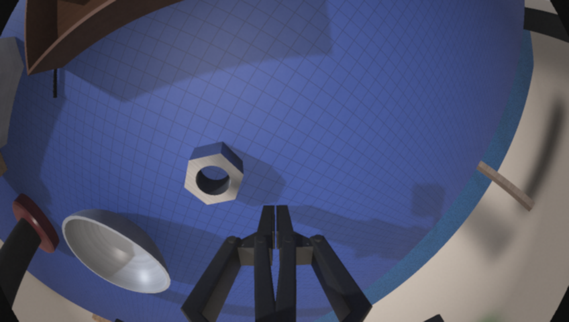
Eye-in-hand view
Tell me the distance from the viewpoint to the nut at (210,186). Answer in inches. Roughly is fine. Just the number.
5
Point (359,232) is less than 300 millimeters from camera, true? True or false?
true
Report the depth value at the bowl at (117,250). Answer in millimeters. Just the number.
129
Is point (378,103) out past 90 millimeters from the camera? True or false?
true
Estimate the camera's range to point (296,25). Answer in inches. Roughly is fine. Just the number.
4
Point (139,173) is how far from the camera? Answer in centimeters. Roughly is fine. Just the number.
11
